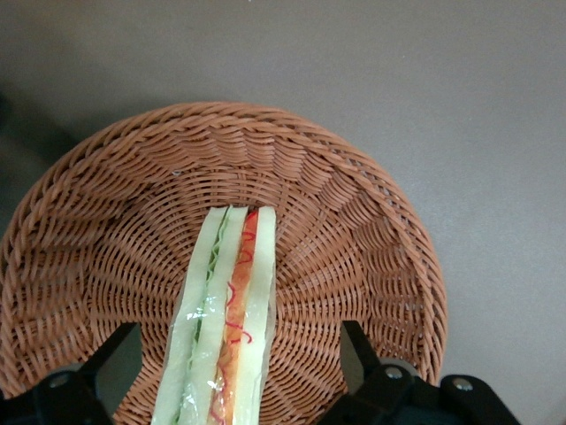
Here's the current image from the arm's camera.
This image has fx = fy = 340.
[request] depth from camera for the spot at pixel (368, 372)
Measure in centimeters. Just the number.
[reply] 11.2
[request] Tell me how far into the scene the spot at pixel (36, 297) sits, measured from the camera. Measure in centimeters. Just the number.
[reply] 22.9
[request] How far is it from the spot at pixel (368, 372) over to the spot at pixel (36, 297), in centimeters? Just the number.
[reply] 22.7
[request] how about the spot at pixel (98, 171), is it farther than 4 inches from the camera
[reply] Yes
